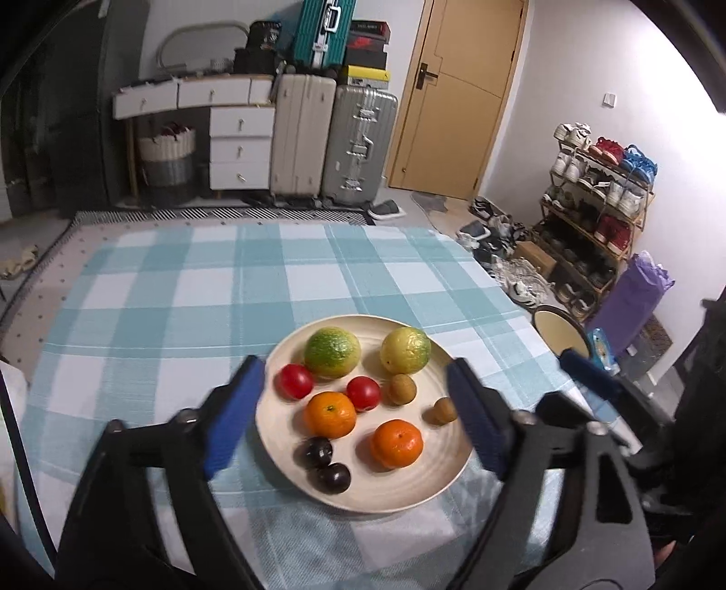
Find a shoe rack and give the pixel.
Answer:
(599, 200)

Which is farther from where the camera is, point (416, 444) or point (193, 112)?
point (193, 112)

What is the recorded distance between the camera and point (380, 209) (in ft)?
6.075

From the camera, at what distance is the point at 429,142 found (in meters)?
2.105

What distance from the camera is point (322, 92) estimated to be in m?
1.299

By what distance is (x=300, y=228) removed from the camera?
1.738 ft

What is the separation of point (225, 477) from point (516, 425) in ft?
0.777

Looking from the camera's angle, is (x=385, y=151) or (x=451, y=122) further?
(x=451, y=122)

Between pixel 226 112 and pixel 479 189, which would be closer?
pixel 226 112

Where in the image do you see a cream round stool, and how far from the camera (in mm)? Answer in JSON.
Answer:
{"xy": [561, 329], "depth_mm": 787}

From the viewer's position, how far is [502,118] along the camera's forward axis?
2022 mm

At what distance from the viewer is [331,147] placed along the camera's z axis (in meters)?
1.542

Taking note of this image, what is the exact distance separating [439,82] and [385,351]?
2.314 metres

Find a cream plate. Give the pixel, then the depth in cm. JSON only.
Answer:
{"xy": [456, 472], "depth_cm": 19.8}

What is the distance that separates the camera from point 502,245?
167.6 cm

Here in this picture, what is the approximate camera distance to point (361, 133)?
1510 millimetres

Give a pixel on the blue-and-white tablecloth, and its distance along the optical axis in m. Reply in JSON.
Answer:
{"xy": [204, 291], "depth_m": 0.352}

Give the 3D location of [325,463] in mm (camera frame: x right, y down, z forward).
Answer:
(-26, 148, 196)

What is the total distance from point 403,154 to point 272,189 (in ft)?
3.797

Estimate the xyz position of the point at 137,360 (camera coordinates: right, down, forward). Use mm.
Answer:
(-255, 88, 243)

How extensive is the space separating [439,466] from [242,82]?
169.4 centimetres
